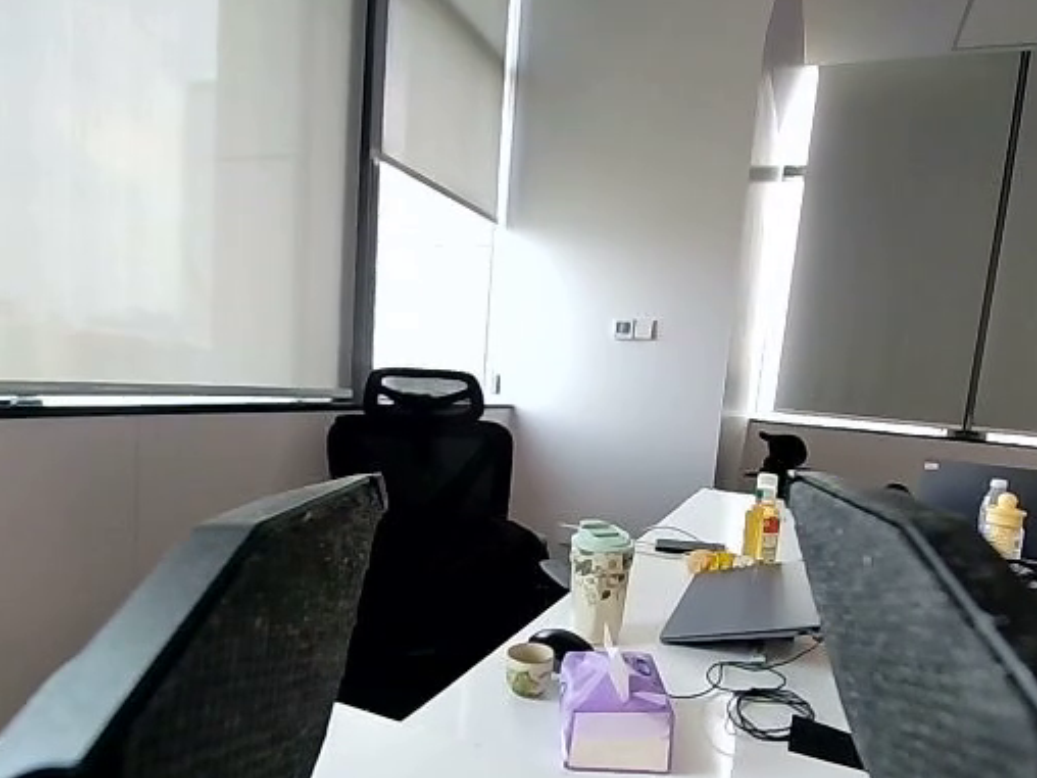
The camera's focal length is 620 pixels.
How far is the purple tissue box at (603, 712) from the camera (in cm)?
55.8
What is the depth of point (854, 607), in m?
0.079
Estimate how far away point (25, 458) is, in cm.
102.2
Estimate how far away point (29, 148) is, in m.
1.088
